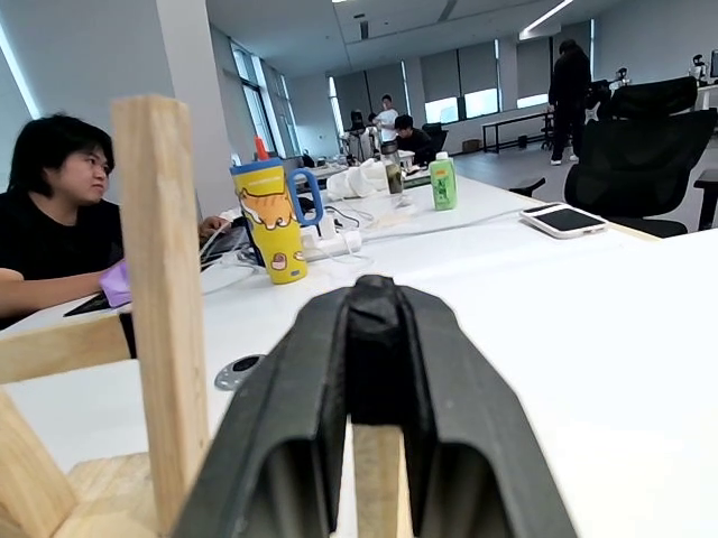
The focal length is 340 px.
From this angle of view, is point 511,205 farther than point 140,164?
Yes

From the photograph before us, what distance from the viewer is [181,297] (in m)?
0.160

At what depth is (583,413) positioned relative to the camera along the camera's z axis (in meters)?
0.232

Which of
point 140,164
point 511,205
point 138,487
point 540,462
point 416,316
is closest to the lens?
point 540,462

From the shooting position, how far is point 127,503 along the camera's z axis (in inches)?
8.17

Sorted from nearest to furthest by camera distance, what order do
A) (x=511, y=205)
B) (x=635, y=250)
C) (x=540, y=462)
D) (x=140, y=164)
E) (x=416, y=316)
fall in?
(x=540, y=462) < (x=416, y=316) < (x=140, y=164) < (x=635, y=250) < (x=511, y=205)

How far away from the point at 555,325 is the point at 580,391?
9.4 cm

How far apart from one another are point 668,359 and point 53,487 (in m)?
0.428

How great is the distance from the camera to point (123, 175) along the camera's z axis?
13.9 cm

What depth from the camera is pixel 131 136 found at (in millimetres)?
136

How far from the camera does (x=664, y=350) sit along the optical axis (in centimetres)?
26.8

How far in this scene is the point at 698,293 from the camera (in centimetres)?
32.8

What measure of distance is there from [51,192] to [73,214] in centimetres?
8.9

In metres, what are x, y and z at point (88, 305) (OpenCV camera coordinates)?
(-0.594, 0.040, 0.735)

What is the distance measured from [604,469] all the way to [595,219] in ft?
1.568

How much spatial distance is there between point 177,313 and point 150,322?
12mm

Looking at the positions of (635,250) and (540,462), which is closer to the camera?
(540,462)

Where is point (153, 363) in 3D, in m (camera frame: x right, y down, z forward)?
(-0.100, 0.037, 0.162)

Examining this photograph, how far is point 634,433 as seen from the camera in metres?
0.210

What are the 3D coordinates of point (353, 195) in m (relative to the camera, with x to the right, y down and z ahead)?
(-0.039, -0.392, 1.459)

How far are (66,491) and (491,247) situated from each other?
1.864 ft

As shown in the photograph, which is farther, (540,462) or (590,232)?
(590,232)

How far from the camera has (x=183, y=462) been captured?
0.176 m
